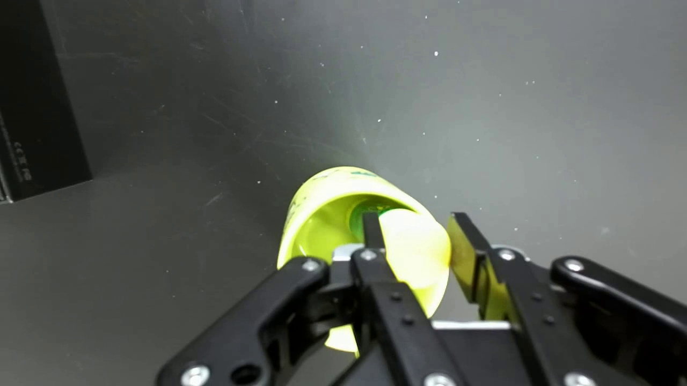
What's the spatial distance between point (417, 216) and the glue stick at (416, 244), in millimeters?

I'd say 13 millimeters.

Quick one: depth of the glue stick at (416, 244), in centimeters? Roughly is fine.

I'd estimate 16 centimeters.

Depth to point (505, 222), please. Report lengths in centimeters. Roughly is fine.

Depth: 30 centimeters.

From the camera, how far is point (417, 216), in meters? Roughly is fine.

The depth is 0.17 meters.

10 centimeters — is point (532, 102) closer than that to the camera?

no

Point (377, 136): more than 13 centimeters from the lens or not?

yes

